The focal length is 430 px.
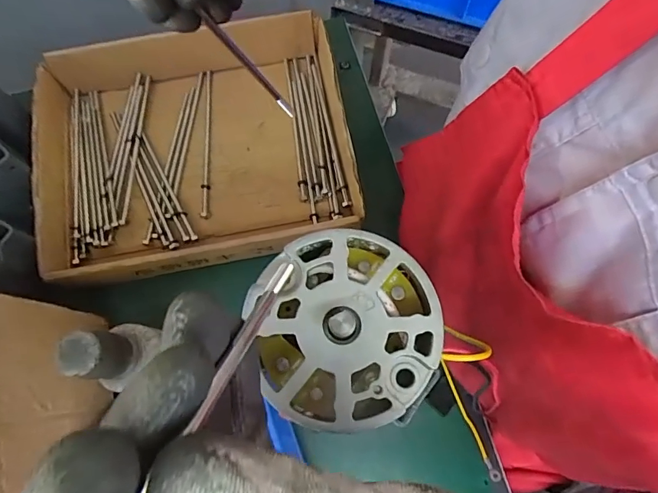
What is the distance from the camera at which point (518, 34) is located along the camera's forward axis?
0.735 feet

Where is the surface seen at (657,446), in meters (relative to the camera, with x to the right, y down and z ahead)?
(0.142, 0.086, 0.187)

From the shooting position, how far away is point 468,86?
25.8 cm

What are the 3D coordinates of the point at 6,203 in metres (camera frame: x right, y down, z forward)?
(-0.300, -0.040, 0.403)

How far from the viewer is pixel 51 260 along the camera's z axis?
1.286ft

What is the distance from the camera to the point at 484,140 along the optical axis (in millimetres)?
247

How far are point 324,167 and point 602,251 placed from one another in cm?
29.4

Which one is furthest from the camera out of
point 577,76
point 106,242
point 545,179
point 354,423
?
point 106,242

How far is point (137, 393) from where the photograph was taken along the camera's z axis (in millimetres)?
93

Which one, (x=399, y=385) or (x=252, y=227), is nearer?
(x=399, y=385)

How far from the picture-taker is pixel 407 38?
61.1cm

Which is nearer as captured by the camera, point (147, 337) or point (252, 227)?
point (147, 337)

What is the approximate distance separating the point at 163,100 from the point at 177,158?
82 millimetres

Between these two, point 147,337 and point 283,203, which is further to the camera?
point 283,203

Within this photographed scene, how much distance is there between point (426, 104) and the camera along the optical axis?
1223 millimetres

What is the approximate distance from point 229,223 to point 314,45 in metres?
0.22

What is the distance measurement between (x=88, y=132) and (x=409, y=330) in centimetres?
45.3

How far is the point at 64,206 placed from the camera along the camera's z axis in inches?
16.82

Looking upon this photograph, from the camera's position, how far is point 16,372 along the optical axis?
29.6 centimetres

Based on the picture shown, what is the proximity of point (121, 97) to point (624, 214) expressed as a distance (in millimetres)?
499

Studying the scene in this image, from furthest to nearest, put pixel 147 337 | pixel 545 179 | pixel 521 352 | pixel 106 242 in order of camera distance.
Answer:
pixel 106 242
pixel 147 337
pixel 521 352
pixel 545 179

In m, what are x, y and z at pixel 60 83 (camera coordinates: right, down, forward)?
(-0.292, -0.178, 0.472)

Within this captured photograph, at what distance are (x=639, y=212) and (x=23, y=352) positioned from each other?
38.3cm
